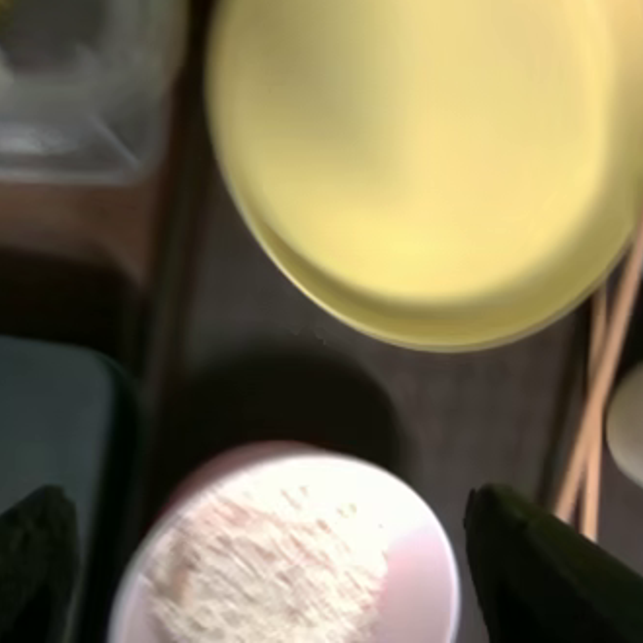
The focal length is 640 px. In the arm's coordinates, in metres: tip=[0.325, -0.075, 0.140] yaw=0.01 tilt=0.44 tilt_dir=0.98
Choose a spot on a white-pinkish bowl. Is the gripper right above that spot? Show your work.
White-pinkish bowl: pixel (421, 597)
Spot straight below the gripper: (164, 346)
Gap right in the picture ≈ 0.098 m
Gap up in the picture ≈ -0.098 m
Picture right, in the arm's axes = (cos(yaw), sin(yaw)) = (cos(0.01), sin(0.01)) = (1.000, 0.010)
Picture up, in the arm's axes = (-sin(yaw), cos(yaw)) = (-0.010, 1.000)
Move = gap right * picture right + gap up * picture up = 0.098 * (1.000, 0.010) + (-0.098) * (-0.010, 1.000) = (0.099, -0.097) m
New position = tip + move = (0.325, -0.075) + (0.099, -0.097) = (0.424, -0.172) m
Distance to move = sqrt(0.099^2 + (-0.097)^2) = 0.139 m
Lined up (within 0.02 m)? 0.139 >= 0.02, so no
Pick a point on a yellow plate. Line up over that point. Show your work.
Yellow plate: pixel (439, 84)
Spot straight below the gripper: (164, 346)
Gap right in the picture ≈ 0.108 m
Gap up in the picture ≈ 0.102 m
Picture right, in the arm's axes = (cos(yaw), sin(yaw)) = (cos(0.01), sin(0.01)) = (1.000, 0.010)
Picture up, in the arm's axes = (-sin(yaw), cos(yaw)) = (-0.010, 1.000)
Move = gap right * picture right + gap up * picture up = 0.108 * (1.000, 0.010) + 0.102 * (-0.010, 1.000) = (0.107, 0.103) m
New position = tip + move = (0.325, -0.075) + (0.107, 0.103) = (0.432, 0.028) m
Distance to move = sqrt(0.107^2 + 0.103^2) = 0.149 m
Lined up already (within 0.02 m)? 0.149 >= 0.02, so no
